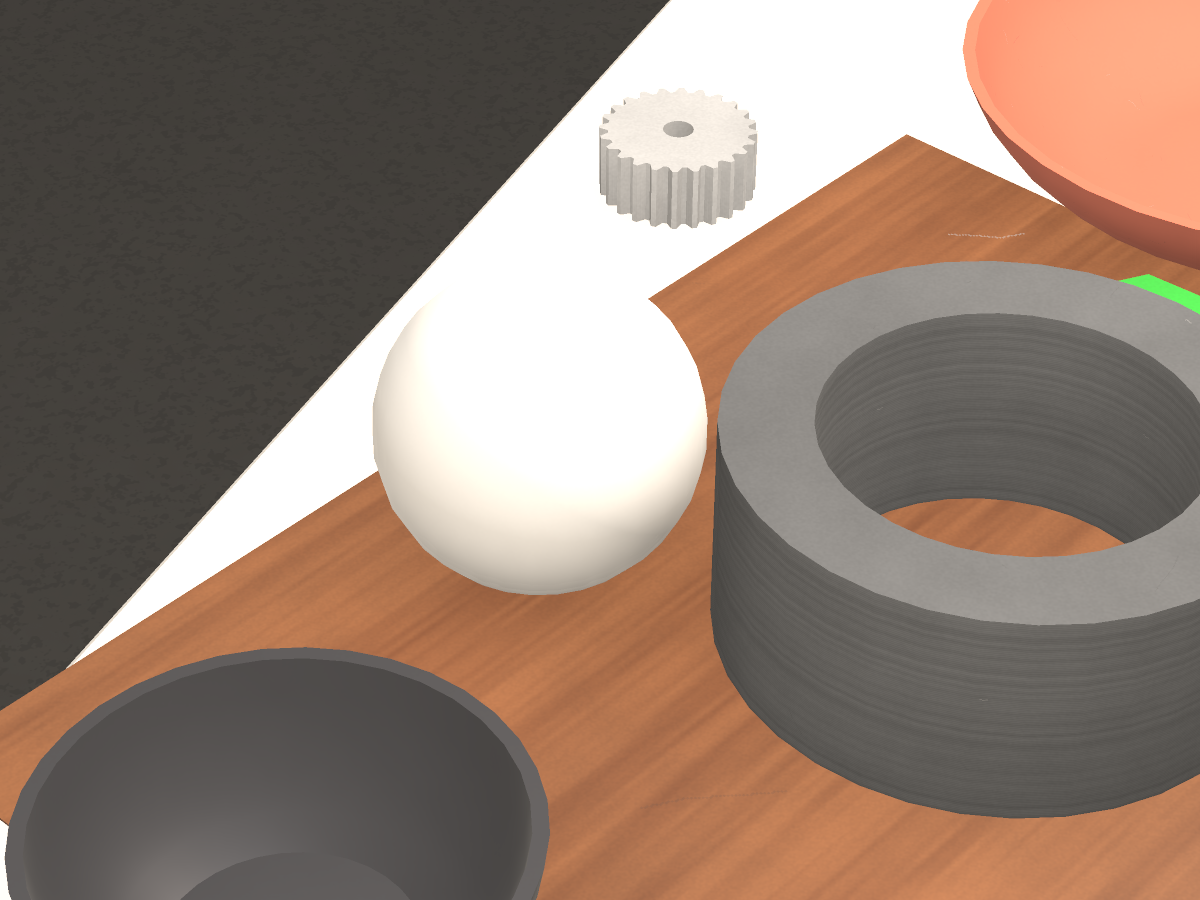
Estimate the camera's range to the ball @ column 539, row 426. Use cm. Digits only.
55.0
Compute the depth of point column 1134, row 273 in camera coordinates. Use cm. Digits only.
68.6
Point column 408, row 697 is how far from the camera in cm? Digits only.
52.6
